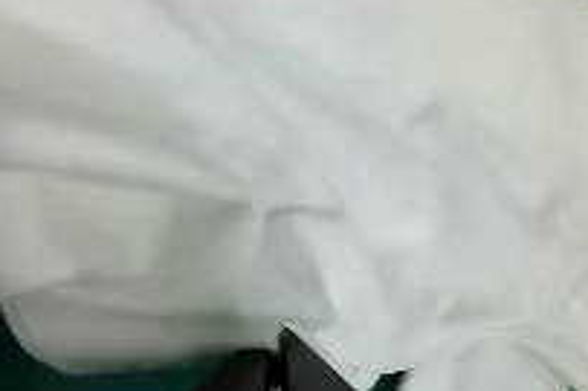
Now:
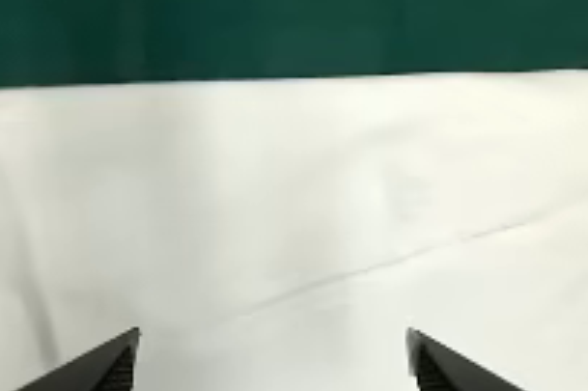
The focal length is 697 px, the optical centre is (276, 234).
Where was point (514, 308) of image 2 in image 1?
out of view
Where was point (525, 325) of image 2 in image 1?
out of view
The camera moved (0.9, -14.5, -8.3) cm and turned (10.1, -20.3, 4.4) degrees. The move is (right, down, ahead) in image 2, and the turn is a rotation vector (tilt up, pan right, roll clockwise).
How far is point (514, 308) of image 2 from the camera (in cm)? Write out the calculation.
Same point in image 1: out of view, so can't triangulate
Depth by eye ≈ 34.7 cm
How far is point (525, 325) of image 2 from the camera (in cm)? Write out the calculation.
Same point in image 1: out of view, so can't triangulate
Depth by eye ≈ 34.9 cm
